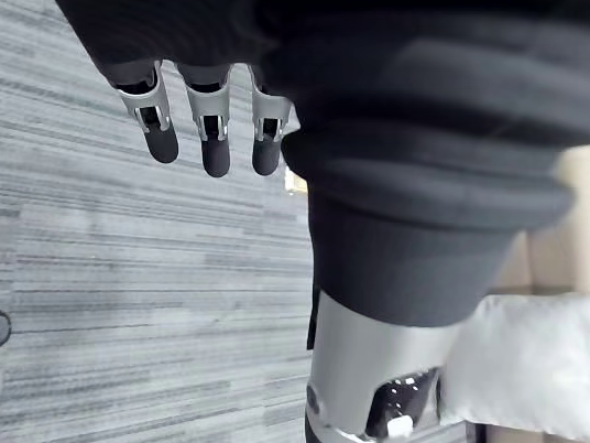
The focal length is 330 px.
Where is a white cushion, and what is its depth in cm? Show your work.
Location: (535, 370)
Opposite edges: (526, 295), (527, 429)
Apparent size = √((527 - 526)² + (429 - 295)²) = 134 px
Real size ≈ 38.7 cm
Distance = focal length × real size / apparent size = 330 × 38.7 / 134 = 95.3 cm
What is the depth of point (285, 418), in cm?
72.7
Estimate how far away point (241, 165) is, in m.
0.74
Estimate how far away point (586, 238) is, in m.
1.01
